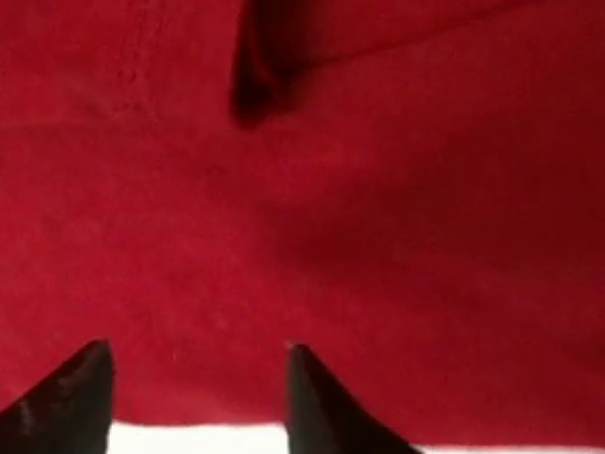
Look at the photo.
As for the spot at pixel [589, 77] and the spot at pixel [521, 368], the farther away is the spot at pixel [521, 368].
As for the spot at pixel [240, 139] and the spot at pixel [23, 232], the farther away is the spot at pixel [23, 232].
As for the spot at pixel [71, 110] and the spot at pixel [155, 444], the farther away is the spot at pixel [155, 444].
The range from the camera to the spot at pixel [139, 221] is 19 centimetres.
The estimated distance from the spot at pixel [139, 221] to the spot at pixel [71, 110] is 3 centimetres.
